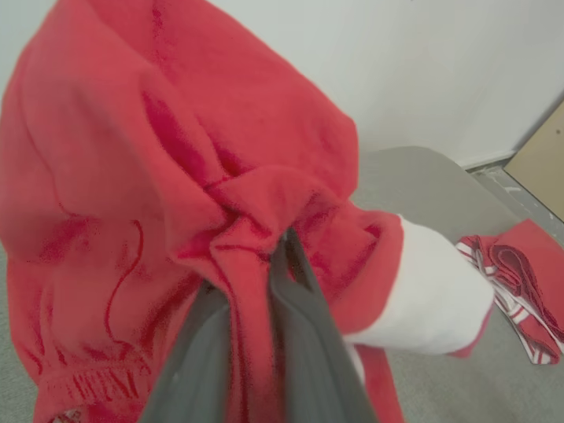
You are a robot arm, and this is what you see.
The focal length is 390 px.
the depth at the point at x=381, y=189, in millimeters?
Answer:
571 mm from the camera.
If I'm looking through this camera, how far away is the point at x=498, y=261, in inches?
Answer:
Roughly 18.9 in from the viewpoint.
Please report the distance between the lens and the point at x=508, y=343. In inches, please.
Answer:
Roughly 17.2 in.
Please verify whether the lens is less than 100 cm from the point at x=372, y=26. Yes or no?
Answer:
yes
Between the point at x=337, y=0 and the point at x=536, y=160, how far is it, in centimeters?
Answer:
Best guess: 107.0 cm.
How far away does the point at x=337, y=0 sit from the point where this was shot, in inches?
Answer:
Approximately 21.1 in.
